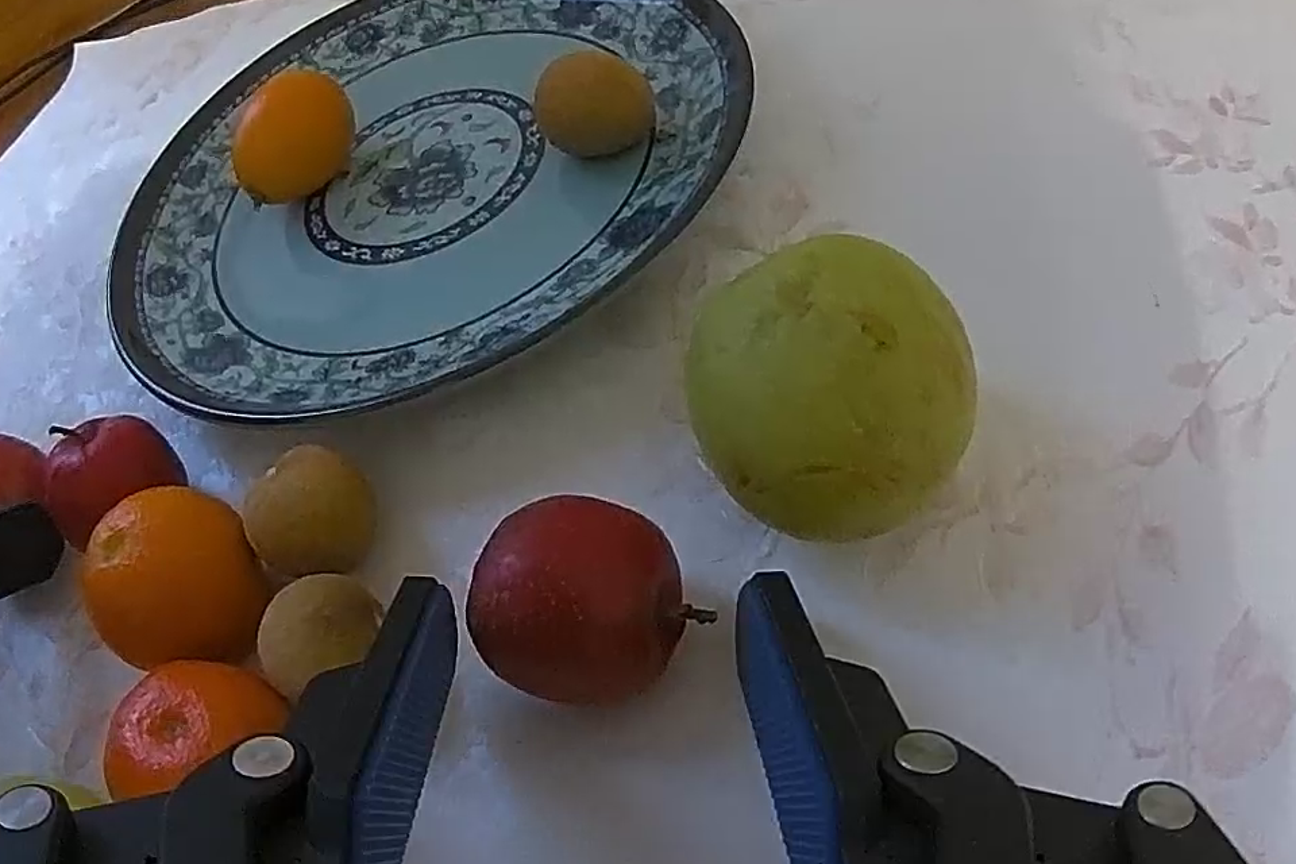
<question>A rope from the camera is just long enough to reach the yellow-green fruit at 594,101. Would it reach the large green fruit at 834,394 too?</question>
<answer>yes</answer>
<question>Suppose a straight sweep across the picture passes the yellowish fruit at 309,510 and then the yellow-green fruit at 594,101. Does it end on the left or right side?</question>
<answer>right</answer>
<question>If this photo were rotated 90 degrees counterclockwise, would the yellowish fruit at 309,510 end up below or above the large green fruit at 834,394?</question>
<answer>below</answer>
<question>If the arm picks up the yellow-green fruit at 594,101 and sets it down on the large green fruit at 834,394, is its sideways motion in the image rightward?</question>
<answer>yes</answer>
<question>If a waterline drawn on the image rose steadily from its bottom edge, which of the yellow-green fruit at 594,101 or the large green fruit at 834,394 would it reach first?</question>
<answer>the large green fruit</answer>
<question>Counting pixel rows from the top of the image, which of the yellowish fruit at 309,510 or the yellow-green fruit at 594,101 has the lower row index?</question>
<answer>the yellow-green fruit</answer>
